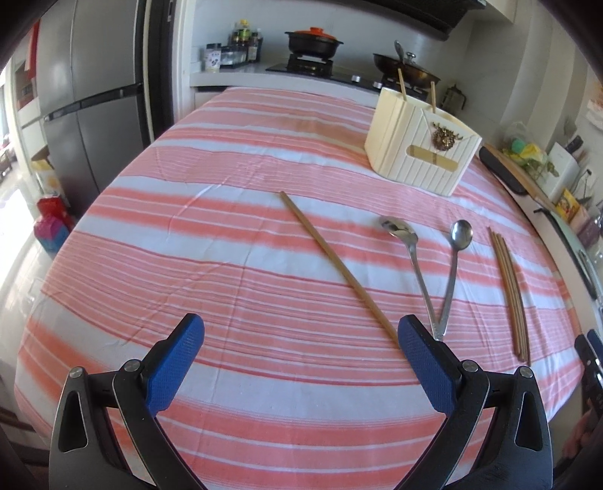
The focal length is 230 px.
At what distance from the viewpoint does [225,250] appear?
0.634 ft

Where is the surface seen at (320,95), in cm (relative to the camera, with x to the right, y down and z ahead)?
(6.8, -48.7, 62.0)

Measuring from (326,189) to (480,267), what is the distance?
0.749ft

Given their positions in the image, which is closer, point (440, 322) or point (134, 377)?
point (134, 377)

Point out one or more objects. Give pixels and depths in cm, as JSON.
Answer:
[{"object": "lone chopstick", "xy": [338, 265], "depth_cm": 20.0}]

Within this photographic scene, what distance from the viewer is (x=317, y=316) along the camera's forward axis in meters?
0.167

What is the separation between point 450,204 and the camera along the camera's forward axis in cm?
31.7

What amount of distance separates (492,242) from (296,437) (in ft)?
1.241

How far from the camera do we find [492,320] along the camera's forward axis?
183 millimetres

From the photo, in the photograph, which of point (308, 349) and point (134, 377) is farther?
point (308, 349)

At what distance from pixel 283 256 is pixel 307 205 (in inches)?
3.03

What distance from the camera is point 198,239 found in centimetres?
19.5

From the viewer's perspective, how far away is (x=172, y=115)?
0.608m

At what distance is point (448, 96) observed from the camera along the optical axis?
0.892 metres

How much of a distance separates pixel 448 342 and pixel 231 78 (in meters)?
0.842

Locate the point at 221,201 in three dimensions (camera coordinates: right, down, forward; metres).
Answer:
(-0.082, -0.051, 0.233)

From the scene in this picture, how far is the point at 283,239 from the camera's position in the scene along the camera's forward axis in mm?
211

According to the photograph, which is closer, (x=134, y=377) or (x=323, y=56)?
(x=134, y=377)
